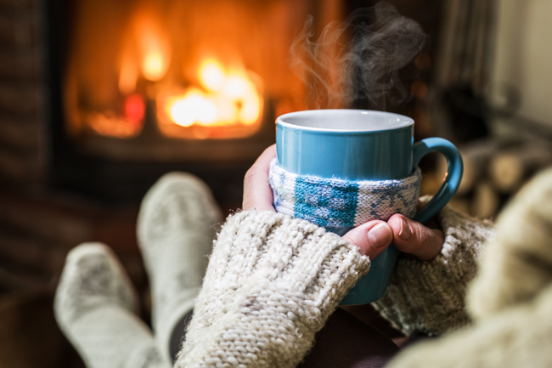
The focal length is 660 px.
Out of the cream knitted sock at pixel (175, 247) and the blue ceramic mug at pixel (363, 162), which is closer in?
the blue ceramic mug
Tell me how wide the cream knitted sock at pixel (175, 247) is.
8.3 cm
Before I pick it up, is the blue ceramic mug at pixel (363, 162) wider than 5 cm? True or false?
true
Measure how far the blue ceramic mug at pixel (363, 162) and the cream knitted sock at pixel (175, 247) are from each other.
38.4 cm
